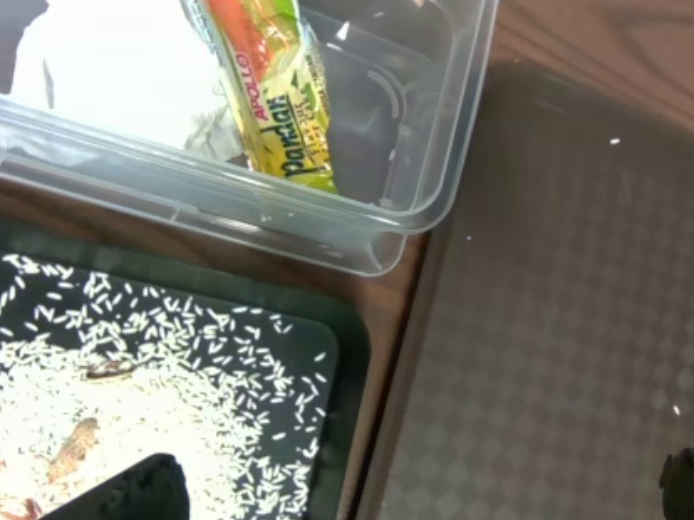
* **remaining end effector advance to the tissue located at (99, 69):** 21.8 centimeters
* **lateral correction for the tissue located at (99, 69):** left
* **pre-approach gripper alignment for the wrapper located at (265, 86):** left: 7.8 centimeters / up: 4.3 centimeters
